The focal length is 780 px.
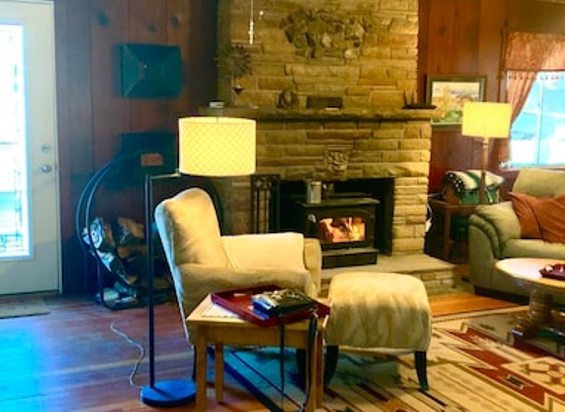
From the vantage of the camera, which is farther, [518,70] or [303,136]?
[518,70]

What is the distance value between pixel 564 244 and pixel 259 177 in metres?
2.27

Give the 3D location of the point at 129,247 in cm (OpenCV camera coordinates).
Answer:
(-105, 28, 544)

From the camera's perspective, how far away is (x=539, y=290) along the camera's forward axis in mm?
4600

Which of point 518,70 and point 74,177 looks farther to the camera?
point 518,70

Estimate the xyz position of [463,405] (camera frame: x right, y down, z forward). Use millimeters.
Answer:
(876, 965, 3724)

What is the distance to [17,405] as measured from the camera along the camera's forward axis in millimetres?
3720

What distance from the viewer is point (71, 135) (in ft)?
18.2

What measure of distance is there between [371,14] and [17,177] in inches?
113

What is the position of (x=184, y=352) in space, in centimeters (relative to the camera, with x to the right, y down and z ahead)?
(-56, 84, 450)

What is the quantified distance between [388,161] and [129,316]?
2.32m

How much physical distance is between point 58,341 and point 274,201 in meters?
1.84

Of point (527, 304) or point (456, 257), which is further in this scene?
point (456, 257)

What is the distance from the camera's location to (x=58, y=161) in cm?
555

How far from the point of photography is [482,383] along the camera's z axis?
4012 millimetres

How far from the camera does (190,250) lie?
3.90 meters

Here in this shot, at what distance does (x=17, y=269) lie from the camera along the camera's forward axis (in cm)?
556

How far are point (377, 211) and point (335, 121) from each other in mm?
893

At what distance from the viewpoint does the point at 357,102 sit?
19.7 ft

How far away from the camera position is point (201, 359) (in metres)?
3.37

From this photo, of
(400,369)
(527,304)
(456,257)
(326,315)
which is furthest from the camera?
(456,257)

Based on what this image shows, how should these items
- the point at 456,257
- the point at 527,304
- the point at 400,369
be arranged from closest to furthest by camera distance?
1. the point at 400,369
2. the point at 527,304
3. the point at 456,257

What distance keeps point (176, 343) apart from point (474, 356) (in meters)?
1.74
